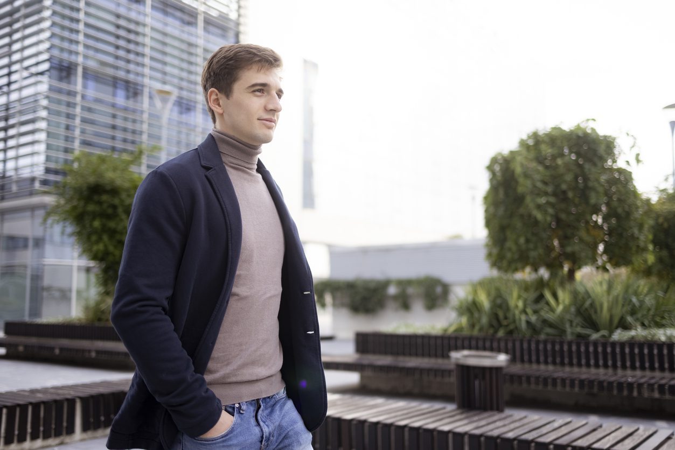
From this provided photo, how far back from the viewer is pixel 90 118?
63.5ft

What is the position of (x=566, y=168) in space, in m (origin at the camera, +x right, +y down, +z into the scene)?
(3.57, -0.89, 9.96)

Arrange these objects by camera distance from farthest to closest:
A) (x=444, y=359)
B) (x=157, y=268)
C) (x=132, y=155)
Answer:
(x=132, y=155) > (x=444, y=359) > (x=157, y=268)

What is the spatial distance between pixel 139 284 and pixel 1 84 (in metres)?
19.5

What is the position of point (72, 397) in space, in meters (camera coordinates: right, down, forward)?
(-2.24, 1.46, 5.41)

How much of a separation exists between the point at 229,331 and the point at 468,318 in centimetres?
846

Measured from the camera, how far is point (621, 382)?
6.71m

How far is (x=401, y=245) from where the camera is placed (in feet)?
73.8

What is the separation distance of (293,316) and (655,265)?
11.8 m

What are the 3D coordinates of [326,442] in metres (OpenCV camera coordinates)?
(-0.08, 1.60, 4.70)

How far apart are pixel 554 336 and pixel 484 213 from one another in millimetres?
2504

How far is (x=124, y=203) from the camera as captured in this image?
45.8ft

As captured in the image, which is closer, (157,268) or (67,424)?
(157,268)

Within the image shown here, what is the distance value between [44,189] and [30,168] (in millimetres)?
835

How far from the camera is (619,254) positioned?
386 inches

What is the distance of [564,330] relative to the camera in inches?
347

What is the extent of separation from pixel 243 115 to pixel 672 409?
24.2 ft

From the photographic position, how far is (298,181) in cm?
3189

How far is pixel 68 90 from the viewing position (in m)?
18.8

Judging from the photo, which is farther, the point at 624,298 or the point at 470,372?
the point at 624,298

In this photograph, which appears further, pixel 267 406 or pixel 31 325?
pixel 31 325

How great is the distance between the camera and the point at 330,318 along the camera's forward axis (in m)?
27.9

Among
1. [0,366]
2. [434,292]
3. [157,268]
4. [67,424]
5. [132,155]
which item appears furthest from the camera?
[434,292]
